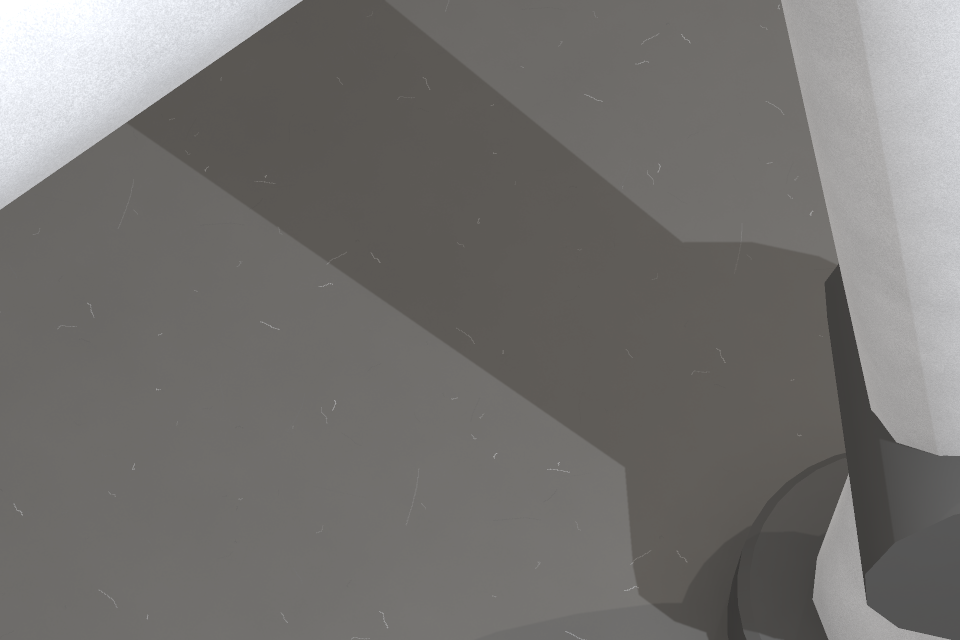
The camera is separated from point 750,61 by 42.4 inches.
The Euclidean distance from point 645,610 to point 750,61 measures 10.8 inches.
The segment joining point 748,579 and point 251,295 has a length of 9.4 inches.
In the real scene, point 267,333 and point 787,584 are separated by 9.3 inches, point to point.
